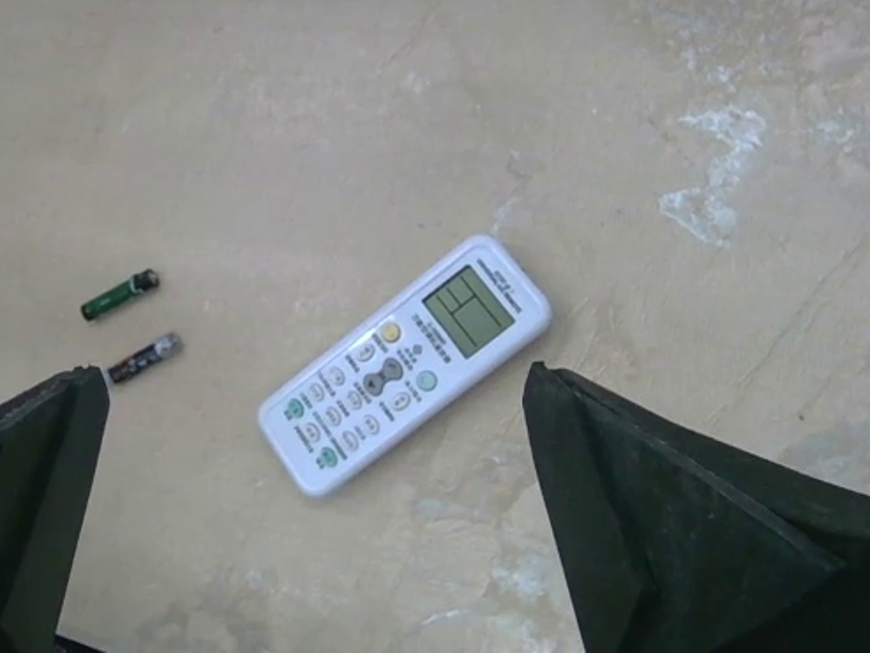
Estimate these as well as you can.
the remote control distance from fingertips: 18 centimetres
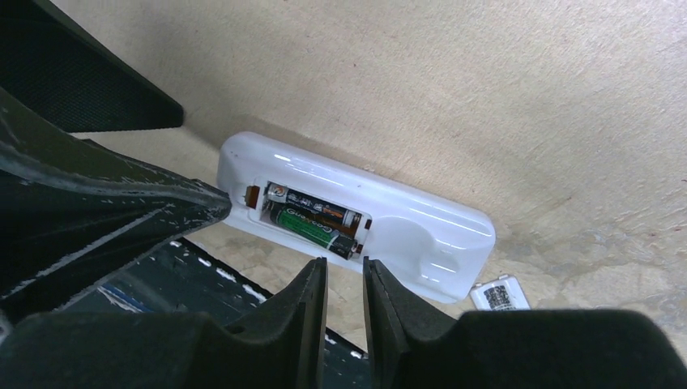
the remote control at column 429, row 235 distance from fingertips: 4 centimetres
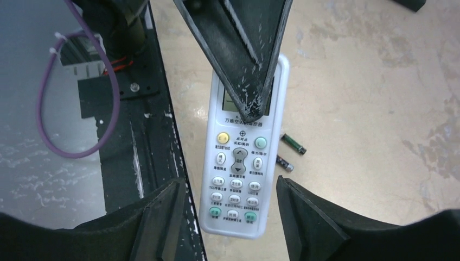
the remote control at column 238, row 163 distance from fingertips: 1 centimetre
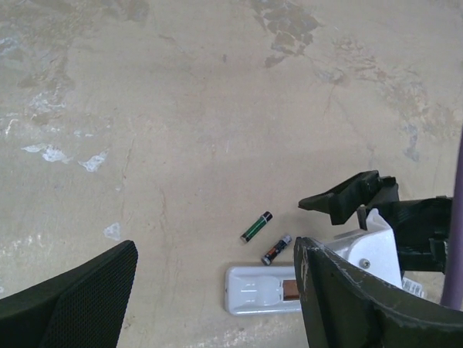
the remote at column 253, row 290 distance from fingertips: 21 centimetres
